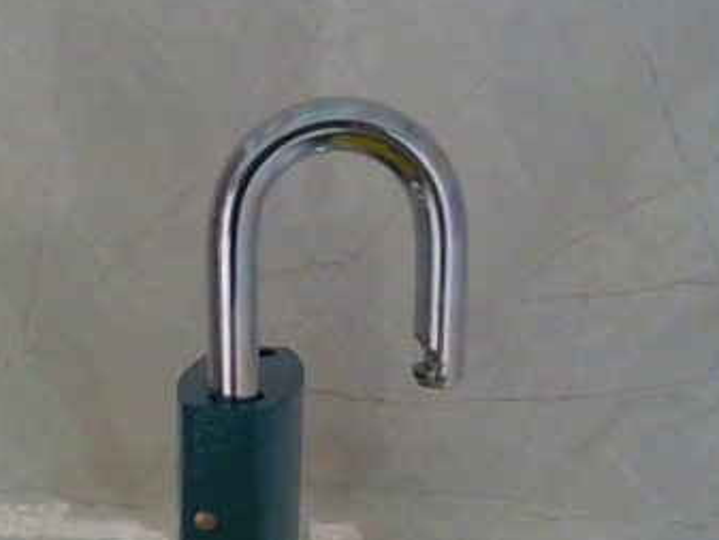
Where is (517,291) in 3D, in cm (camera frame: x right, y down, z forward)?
(1.9, 0.3, 10.8)

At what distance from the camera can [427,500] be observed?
11.3 centimetres

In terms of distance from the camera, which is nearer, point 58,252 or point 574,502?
point 58,252

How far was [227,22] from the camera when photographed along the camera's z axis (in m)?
0.094

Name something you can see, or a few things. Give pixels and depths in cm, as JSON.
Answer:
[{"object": "padlock", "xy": [242, 504], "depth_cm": 6.8}, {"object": "silver shackle", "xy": [338, 141], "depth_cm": 6.9}]

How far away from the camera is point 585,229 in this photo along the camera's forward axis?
108mm

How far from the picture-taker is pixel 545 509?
0.383 feet

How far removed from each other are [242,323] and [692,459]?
7.8 centimetres

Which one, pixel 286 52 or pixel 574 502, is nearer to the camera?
pixel 286 52

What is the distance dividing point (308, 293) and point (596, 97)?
0.040 metres

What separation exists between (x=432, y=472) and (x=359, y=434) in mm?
12

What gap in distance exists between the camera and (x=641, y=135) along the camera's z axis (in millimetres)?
107

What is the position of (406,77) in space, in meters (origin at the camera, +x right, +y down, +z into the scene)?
(0.005, -0.022, 0.099)

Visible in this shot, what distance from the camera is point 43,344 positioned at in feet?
0.321

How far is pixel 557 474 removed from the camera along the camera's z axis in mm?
116

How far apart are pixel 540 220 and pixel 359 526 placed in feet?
0.150

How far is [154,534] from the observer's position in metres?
0.106
